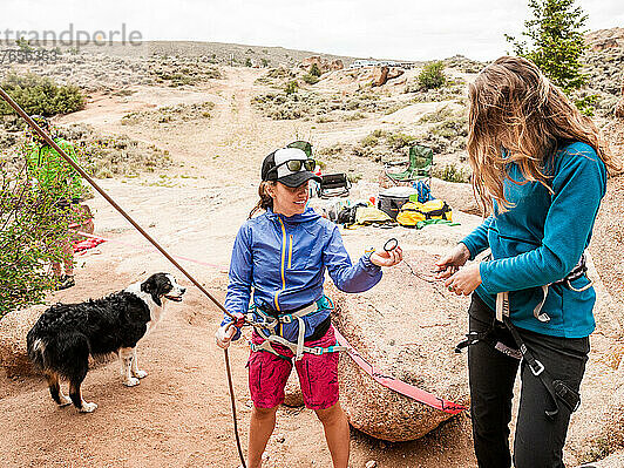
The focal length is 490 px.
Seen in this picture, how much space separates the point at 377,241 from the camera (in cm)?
786

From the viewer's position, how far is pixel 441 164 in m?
17.5

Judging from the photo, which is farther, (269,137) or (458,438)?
(269,137)

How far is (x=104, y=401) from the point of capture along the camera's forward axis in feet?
12.7

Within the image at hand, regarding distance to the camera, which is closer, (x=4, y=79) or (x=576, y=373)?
(x=576, y=373)

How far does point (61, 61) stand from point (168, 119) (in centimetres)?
2979

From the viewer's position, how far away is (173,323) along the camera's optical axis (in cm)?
535

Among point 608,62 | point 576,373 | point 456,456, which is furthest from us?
point 608,62

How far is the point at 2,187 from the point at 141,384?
2319 mm

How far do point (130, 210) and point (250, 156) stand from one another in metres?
9.72

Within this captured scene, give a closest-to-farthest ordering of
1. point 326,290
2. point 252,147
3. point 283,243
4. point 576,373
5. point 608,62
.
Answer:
point 576,373
point 283,243
point 326,290
point 252,147
point 608,62

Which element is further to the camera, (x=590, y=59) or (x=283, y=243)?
(x=590, y=59)

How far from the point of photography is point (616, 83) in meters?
25.1

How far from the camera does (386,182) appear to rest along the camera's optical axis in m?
13.2

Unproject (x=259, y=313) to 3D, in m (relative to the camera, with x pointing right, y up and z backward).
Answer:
(-0.26, -0.40, -2.48)

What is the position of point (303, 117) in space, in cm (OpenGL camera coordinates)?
(-52, 702, -2990)

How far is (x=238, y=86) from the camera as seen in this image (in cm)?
4247

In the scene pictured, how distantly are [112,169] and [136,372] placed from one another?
16.3 metres

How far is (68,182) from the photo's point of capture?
5.15 m

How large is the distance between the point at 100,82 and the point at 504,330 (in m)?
44.1

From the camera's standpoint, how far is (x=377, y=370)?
120 inches

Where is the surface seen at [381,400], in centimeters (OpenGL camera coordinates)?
(42, -100, -296)

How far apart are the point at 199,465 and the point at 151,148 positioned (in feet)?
68.9
